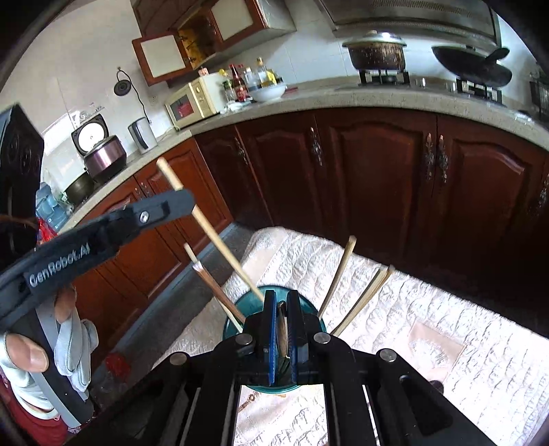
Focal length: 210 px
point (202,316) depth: 409 millimeters
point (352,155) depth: 645 millimeters
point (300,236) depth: 428 millimeters
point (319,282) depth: 362 millimeters
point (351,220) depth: 855 millimeters
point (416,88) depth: 403 millimeters
